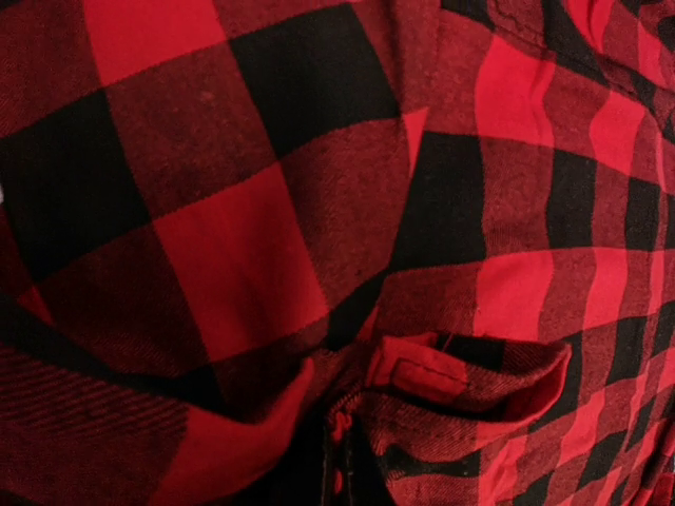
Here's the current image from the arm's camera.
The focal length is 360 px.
1. Let me know the depth of the bunched sleeve cuff at column 464, row 377. Report lengths in centimetres. Reply in plain English.
From the lens, the bunched sleeve cuff at column 464, row 377 is about 8.7 centimetres away.
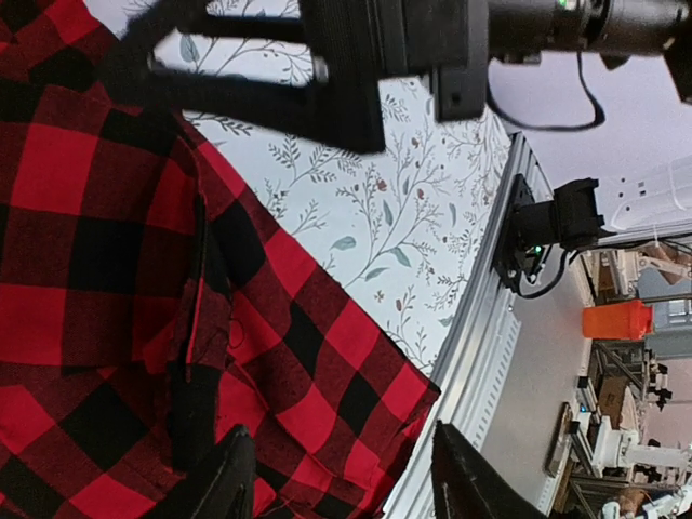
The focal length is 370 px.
2. Let me know the depth of the shirt at column 109, row 271. Report lengths in centimetres. Reply in plain English.
From the lens, the shirt at column 109, row 271 is about 16.6 centimetres away.
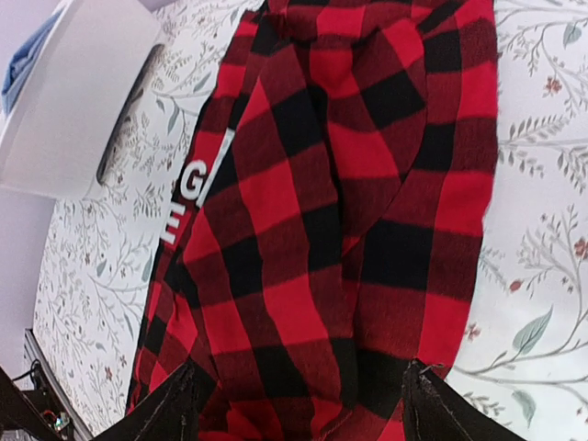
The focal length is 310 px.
3. Let me know the depth of point column 543, row 219. Report lengths in centimetres. Reply in plain English.
From the lens, point column 543, row 219 is about 14.7 centimetres away.
